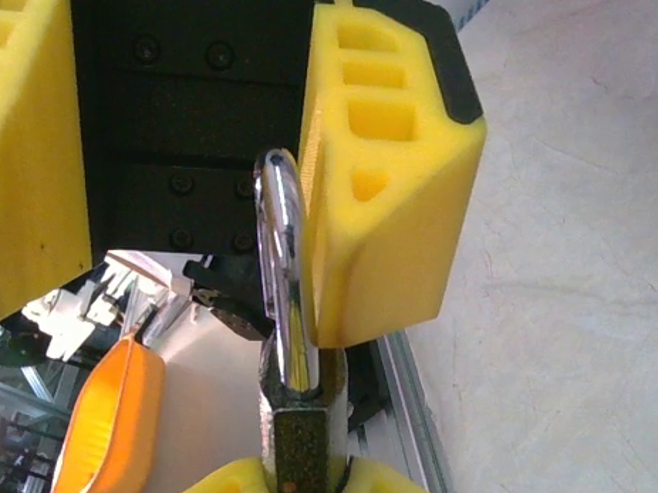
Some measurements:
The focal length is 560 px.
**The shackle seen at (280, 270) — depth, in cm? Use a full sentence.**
The shackle seen at (280, 270) lies at roughly 6.9cm from the camera.

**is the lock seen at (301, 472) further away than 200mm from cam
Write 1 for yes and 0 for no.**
0

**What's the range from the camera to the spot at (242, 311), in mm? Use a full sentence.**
The spot at (242, 311) is at a depth of 403mm.

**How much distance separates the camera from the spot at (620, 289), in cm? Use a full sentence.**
The estimated depth of the spot at (620, 289) from the camera is 31.5cm.

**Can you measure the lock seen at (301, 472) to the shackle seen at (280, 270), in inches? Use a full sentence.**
The distance separating the lock seen at (301, 472) and the shackle seen at (280, 270) is roughly 1.1in.

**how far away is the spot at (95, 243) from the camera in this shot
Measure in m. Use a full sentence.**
The spot at (95, 243) is at a depth of 0.124m.

